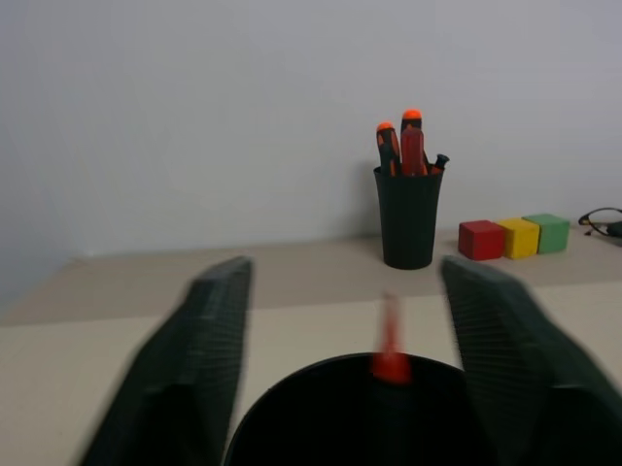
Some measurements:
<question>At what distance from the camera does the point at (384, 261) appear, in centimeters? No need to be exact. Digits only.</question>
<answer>51</answer>
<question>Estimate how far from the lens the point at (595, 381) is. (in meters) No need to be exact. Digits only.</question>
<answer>0.06</answer>
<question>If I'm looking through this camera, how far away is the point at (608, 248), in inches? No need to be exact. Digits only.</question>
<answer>20</answer>
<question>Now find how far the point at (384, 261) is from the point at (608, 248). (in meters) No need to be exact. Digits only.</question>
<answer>0.29</answer>
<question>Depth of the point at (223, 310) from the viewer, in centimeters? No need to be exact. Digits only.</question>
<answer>7</answer>
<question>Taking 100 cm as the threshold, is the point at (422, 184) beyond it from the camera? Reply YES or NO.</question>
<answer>NO.</answer>
